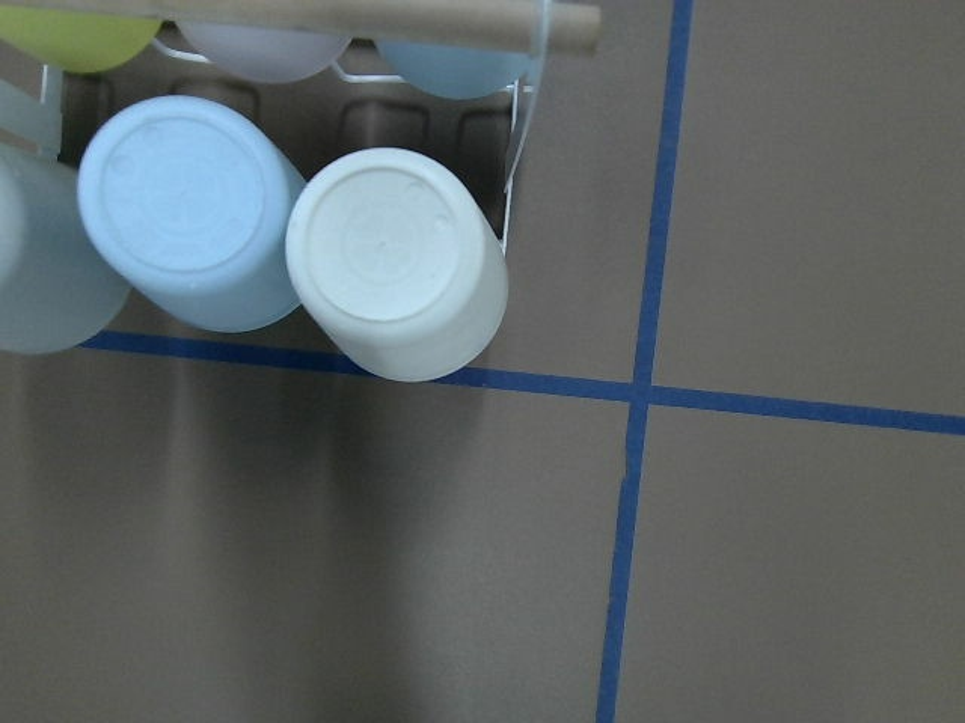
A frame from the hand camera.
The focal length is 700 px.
1. Is the light-blue cup located at x=186, y=192 more than 130 millimeters in width?
no
2. Tell me how wide the IKEA cup located at x=397, y=264 is.
Close to 57 millimeters.
3. Please compare the yellow cup located at x=71, y=41 and the IKEA cup located at x=397, y=264 and say which is nearer to the camera.
The IKEA cup, it seems.
4. How far away from the viewer does the light-blue cup located at x=186, y=192 sit?
Close to 198 millimeters.
